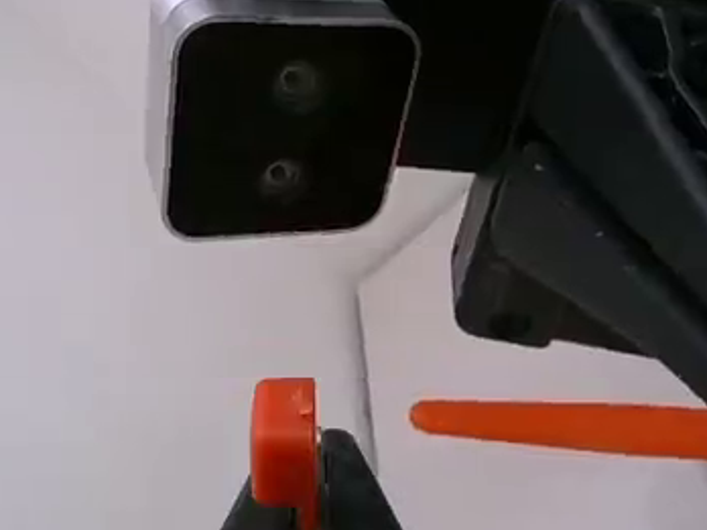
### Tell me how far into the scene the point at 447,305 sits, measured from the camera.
90.7 cm.

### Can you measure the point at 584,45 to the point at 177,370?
61.9 cm.

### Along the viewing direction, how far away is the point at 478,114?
15.5 cm.

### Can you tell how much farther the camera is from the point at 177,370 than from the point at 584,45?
57.8 cm.

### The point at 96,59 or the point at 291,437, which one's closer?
The point at 291,437.

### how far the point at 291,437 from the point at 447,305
84.5 cm.

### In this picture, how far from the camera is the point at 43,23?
89.7 cm.

